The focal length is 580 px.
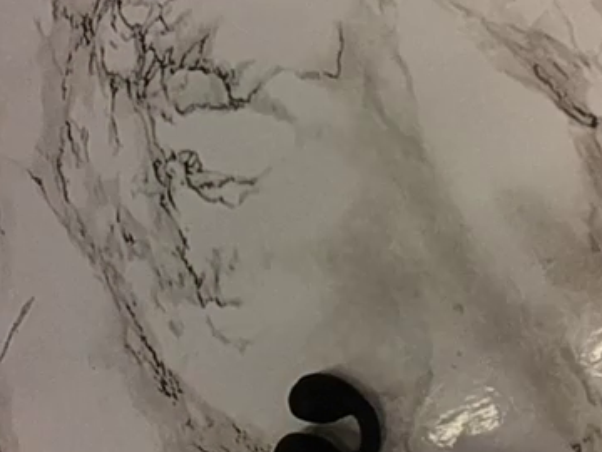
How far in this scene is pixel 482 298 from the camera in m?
0.12

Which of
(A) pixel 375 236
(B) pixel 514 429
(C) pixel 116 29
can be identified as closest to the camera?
(B) pixel 514 429

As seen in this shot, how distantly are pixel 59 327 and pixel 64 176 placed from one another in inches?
1.96

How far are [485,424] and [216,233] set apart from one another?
8.4 cm

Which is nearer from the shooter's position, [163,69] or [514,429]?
[514,429]

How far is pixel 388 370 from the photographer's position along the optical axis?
12.8cm

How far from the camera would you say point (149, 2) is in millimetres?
183

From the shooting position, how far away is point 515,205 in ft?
0.41

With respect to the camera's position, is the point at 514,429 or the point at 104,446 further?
the point at 104,446

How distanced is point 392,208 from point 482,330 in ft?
0.12

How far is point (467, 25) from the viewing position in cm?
13.6

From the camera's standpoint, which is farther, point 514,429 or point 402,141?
point 402,141

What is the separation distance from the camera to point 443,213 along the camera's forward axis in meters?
0.13

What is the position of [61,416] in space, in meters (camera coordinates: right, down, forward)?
(-0.075, 0.059, 0.164)

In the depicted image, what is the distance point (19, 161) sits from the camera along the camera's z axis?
19.4 cm

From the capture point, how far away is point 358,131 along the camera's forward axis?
0.14m

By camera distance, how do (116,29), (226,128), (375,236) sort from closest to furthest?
1. (375,236)
2. (226,128)
3. (116,29)

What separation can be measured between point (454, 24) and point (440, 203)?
1.87 inches

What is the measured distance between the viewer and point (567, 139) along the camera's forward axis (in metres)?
0.12

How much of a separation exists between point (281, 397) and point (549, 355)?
2.52 inches

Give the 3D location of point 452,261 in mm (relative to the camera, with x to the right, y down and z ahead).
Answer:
(34, 8, 127)

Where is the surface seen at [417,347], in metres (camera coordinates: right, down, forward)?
(0.026, 0.027, 0.126)
